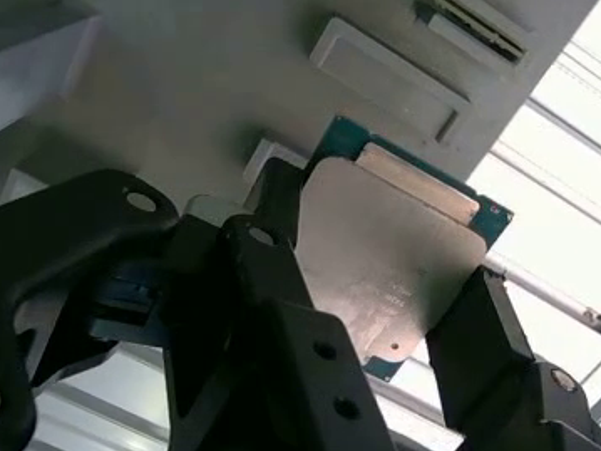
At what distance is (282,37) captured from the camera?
0.233 metres

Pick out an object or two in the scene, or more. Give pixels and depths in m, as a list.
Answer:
- grey plastic fixture block (220, 12): 0.231 m

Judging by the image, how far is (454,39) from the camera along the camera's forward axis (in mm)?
207

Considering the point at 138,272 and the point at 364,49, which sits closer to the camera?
the point at 138,272

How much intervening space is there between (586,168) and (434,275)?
0.466ft

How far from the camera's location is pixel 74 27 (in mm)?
220

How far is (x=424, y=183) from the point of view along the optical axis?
0.135 metres

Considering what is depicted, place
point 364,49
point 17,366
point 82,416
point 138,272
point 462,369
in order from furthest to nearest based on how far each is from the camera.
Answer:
point 82,416
point 364,49
point 462,369
point 138,272
point 17,366

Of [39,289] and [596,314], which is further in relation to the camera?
[596,314]

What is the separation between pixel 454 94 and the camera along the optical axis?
226 millimetres

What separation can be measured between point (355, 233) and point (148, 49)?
0.134 m

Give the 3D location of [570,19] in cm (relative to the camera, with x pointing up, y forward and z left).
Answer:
(7.0, 22.4, -9.1)

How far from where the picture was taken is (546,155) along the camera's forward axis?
9.89 inches

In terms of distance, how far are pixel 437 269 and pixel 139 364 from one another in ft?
0.641

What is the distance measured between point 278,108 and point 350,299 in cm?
11.6

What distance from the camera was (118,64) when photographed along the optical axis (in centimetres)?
24.0

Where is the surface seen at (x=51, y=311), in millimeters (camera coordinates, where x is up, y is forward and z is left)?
(-12, 90, 34)

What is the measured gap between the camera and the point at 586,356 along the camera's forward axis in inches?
11.27
